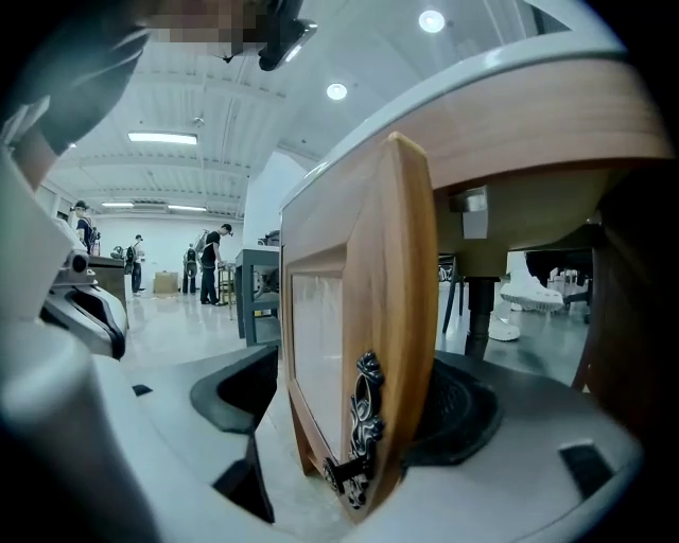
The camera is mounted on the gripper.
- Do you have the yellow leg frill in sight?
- No.
